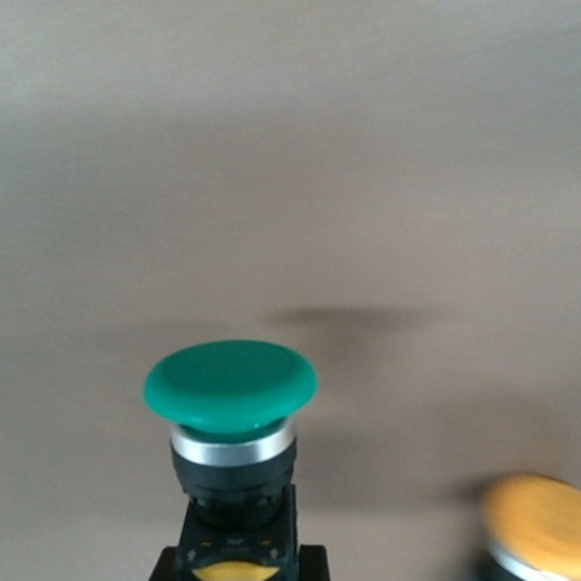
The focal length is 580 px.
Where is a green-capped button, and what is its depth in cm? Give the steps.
Position in the image: (221, 386)
Endpoints: (144, 388), (314, 388)
Span in the image = 314 - 144 = 170 px
Physical span ~ 3.8 cm
Distance = focal length * physical span / span in the image = 580 * 3.8 / 170 = 13.0 cm
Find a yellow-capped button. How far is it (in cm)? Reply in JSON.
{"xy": [553, 526], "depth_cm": 17.2}
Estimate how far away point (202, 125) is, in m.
0.14
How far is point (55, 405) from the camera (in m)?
0.19
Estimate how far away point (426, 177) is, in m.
0.15
